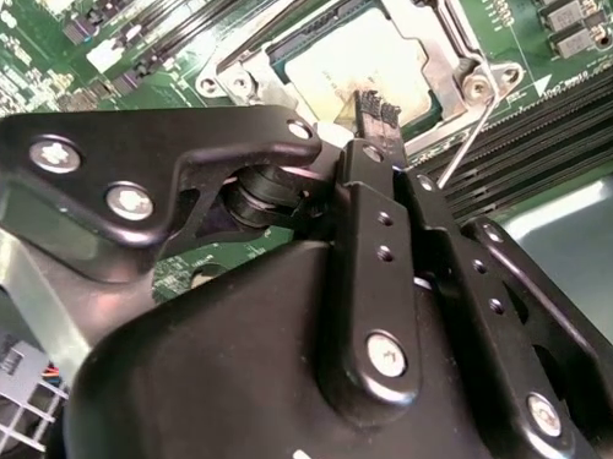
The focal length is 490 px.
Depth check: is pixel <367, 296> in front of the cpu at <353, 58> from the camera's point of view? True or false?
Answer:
True
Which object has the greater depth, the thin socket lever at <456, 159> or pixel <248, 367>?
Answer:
thin socket lever at <456, 159>
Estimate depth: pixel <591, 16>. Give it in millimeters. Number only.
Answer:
155
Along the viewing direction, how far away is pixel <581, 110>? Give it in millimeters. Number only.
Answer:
176
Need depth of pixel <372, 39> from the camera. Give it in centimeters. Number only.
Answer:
15.9
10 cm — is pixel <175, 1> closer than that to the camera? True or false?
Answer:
False
